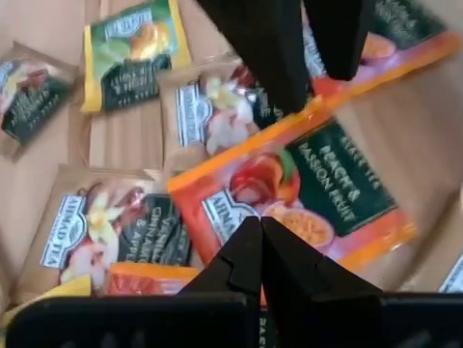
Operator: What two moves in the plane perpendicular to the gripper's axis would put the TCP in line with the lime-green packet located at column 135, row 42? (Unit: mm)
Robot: 70 mm left; 64 mm up
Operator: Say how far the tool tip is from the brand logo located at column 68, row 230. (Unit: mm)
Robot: 92 mm
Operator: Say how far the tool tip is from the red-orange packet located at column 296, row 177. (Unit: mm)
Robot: 27 mm
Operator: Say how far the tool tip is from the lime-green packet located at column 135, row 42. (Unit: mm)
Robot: 144 mm
